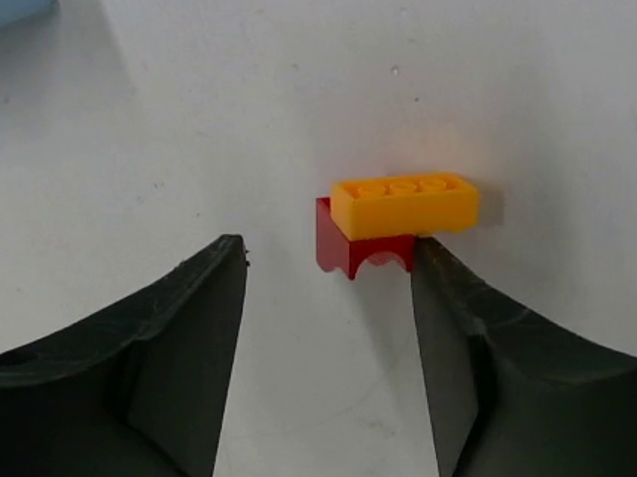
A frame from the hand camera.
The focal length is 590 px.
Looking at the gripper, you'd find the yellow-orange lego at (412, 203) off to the right in this shot.
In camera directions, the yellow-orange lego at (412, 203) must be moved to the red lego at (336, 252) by 18 mm to the left, 13 mm down and 16 mm forward.
